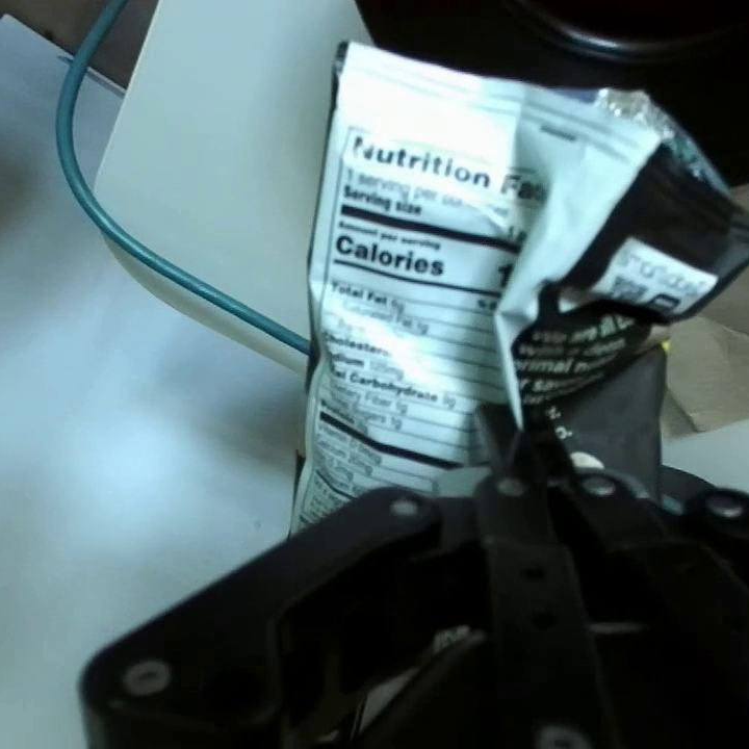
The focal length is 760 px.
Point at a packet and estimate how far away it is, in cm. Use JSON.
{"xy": [527, 235], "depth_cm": 14.5}
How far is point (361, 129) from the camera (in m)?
0.14
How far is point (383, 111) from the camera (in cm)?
14.0
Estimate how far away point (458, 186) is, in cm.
14.3
